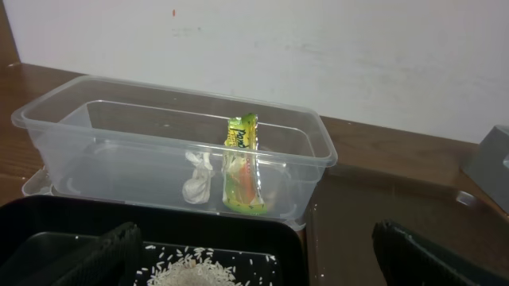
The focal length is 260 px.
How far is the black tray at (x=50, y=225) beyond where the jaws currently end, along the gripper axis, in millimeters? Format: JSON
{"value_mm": 119}
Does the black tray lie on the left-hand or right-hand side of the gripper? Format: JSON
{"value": "left"}
